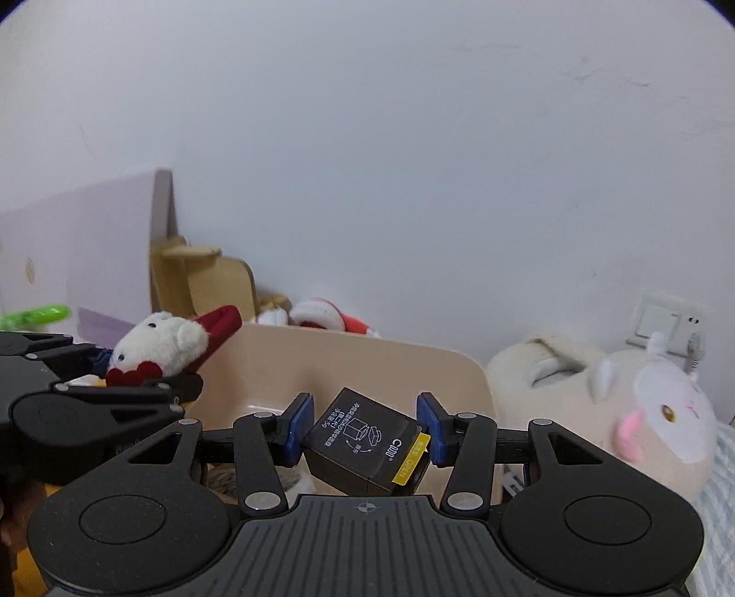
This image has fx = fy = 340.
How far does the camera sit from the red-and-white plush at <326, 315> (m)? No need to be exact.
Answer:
0.50 meters
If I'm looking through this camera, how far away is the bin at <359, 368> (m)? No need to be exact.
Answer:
0.36 meters
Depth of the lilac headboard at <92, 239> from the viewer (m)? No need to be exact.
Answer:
0.55 meters
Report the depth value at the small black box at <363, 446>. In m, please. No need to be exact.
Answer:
0.11 meters
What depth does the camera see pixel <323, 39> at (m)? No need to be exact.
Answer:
0.35 meters
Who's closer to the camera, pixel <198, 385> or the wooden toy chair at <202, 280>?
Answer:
Pixel <198, 385>
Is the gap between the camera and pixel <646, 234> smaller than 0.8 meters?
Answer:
Yep
